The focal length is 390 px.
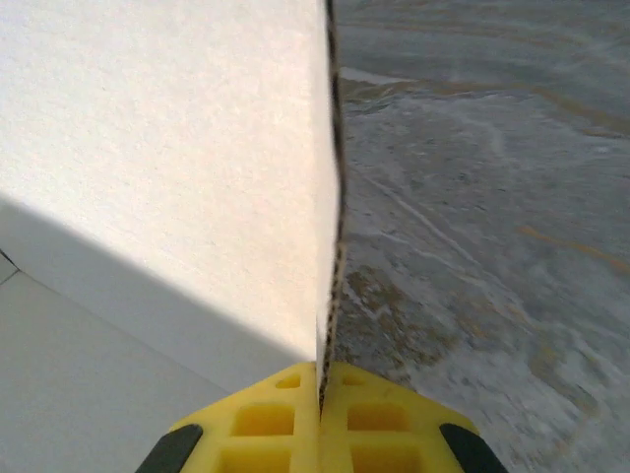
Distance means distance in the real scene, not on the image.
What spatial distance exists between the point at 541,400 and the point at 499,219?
69 mm

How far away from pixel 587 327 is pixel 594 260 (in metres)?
0.025

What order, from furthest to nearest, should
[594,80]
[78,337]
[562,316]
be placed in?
[78,337], [594,80], [562,316]

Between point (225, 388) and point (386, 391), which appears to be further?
point (225, 388)

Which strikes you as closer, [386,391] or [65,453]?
[386,391]

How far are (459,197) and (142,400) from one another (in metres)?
0.162

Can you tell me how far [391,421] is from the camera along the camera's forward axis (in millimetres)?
72

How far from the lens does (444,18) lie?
0.190 m

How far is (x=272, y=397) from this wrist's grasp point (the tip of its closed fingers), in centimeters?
2.2

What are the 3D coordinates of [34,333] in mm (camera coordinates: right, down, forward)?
(-137, 47, 186)

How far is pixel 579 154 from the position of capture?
0.508 ft

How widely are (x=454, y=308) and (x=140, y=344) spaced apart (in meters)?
0.142

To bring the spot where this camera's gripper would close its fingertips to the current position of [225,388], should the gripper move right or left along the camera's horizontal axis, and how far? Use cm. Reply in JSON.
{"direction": "left", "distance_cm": 4.0}

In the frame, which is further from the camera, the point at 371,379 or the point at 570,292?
the point at 570,292

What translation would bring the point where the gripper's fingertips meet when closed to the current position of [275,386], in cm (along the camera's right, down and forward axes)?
(-1.0, -0.5, -1.5)

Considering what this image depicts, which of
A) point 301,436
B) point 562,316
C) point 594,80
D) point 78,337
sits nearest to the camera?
point 301,436

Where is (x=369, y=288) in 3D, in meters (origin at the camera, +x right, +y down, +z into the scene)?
(0.023, 0.022, 0.164)

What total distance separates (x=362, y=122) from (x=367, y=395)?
0.142 m

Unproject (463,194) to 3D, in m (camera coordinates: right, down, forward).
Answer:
(0.063, -0.018, 0.163)

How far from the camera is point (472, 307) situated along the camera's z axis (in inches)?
5.91

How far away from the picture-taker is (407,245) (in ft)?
0.538

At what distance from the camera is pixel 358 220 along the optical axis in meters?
0.173

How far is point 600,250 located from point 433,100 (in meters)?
0.094

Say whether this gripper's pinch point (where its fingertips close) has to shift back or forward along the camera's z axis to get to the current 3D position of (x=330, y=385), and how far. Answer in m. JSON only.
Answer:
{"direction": "back", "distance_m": 0.017}

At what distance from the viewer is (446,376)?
0.146m

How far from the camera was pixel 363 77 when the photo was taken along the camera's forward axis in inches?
7.62

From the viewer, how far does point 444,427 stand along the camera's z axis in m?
0.062
